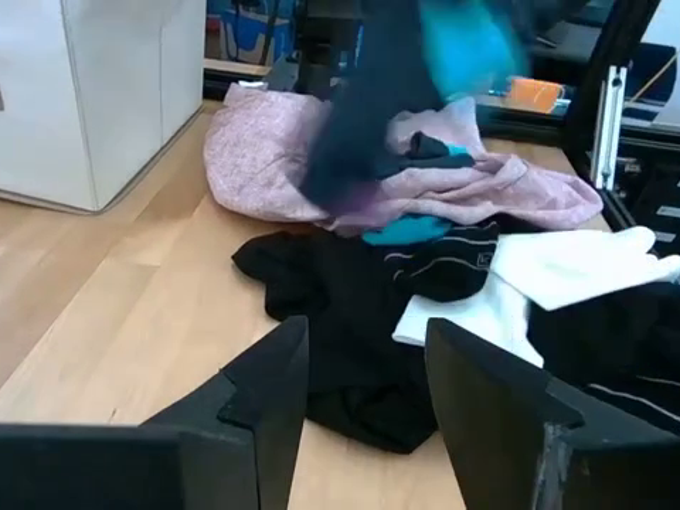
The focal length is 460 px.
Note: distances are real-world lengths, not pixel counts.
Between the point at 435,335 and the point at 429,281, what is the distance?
206 mm

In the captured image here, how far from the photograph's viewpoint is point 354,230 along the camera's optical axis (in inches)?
14.60

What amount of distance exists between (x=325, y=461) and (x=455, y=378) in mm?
205

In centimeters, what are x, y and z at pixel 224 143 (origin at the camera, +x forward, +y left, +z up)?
(48.8, 12.5, 12.0)

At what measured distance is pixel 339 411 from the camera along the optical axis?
27.2 centimetres

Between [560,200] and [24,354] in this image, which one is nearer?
[24,354]

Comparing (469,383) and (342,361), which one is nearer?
(469,383)

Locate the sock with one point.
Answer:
(381,105)

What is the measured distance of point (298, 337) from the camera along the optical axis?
9.1cm

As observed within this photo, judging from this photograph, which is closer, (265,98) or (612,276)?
(612,276)

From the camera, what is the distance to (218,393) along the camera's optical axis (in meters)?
0.066

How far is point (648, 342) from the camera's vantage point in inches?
11.19

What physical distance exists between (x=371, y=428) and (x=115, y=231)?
287 mm

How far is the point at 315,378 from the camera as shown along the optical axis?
283 mm

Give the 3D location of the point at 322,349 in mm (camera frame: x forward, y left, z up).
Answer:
(302, 12, -62)

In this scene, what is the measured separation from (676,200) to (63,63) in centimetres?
78.0

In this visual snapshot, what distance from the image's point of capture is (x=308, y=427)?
27.8 centimetres

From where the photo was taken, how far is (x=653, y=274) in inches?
11.68
